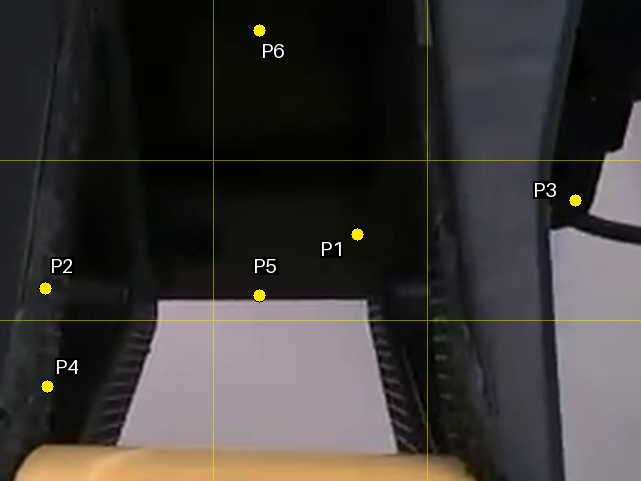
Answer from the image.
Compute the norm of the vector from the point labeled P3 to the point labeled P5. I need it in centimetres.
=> approx. 5 centimetres
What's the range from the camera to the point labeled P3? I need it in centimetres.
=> approx. 15 centimetres
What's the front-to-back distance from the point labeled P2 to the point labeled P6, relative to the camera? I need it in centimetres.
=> approx. 4 centimetres
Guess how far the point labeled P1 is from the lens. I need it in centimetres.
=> approx. 14 centimetres
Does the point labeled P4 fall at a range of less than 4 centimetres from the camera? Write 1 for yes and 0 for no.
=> 0
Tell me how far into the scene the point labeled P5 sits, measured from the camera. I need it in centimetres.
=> approx. 14 centimetres
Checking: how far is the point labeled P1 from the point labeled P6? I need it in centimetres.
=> approx. 3 centimetres
